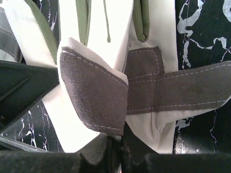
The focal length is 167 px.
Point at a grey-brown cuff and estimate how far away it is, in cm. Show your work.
Location: (95, 93)
Edge pixels: (76, 111), (109, 66)
Size in pixels = √((109 − 76)² + (111 − 66)²) = 56 px
True size ≈ 3.2 cm
Depth = focal length × true size ÷ size in pixels = 167 × 3.2 ÷ 56 = 9.5 cm
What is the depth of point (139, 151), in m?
0.08
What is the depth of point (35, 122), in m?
0.32
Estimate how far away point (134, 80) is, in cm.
18.6
